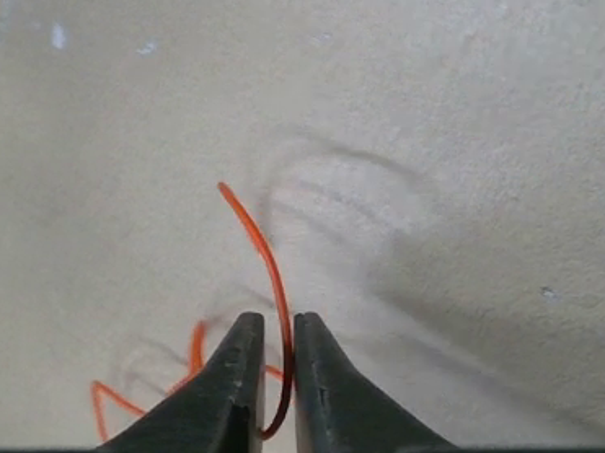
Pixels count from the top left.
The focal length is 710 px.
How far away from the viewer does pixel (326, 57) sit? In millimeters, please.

Somewhere near 157 millimeters.

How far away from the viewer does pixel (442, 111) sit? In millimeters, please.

Roughly 144 millimeters from the viewpoint.

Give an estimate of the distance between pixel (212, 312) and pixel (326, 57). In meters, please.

0.078 meters

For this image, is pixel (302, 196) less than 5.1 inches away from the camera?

Nope

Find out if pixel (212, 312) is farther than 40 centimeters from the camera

Nope

